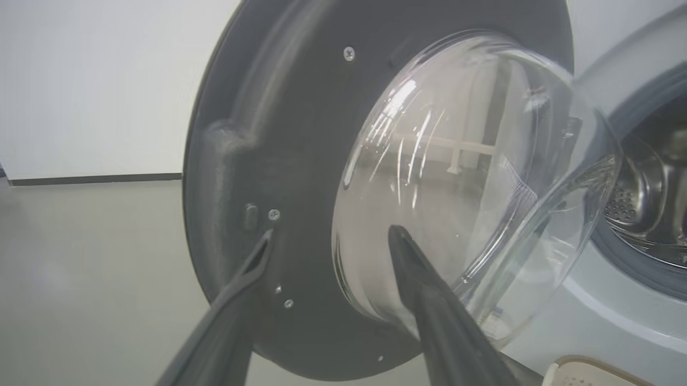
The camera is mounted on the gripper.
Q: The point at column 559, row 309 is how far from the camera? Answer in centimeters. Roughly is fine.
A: Maybe 47 centimeters.
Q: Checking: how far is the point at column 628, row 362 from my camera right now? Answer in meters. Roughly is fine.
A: Somewhere near 0.42 meters.
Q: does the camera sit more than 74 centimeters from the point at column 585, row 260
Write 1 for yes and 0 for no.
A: 0
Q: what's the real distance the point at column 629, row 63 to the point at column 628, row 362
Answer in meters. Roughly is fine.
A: Roughly 0.48 meters in a straight line.
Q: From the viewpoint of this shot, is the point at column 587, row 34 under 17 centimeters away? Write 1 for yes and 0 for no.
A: 0
